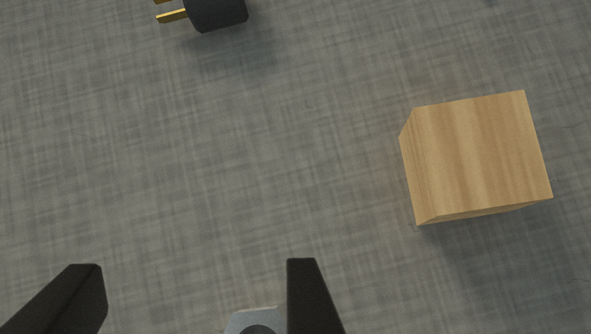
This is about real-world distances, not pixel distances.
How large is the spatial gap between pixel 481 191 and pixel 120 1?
248mm

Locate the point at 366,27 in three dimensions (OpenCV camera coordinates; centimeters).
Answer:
(4.4, -8.6, 28.9)

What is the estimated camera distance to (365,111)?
0.911 ft

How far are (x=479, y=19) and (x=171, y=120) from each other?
19.6 centimetres

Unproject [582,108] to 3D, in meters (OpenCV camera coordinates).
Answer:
(0.164, -0.034, 0.269)

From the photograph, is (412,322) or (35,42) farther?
(35,42)

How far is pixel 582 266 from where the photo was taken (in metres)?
0.251

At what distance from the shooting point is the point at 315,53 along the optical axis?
28.8 centimetres

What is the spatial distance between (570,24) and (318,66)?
15.1 cm

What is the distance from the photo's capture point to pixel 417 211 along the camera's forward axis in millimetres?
252

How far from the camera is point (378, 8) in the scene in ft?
0.954

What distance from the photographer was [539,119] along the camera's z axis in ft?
0.883

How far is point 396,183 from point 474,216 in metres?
0.045

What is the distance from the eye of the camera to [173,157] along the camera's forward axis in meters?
0.280

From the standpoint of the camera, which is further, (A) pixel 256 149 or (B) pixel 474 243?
(A) pixel 256 149

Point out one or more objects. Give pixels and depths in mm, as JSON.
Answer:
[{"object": "charger", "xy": [208, 14], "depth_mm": 270}, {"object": "block", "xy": [472, 158], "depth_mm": 215}]

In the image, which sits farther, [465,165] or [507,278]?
[507,278]

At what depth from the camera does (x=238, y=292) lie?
26.1 cm
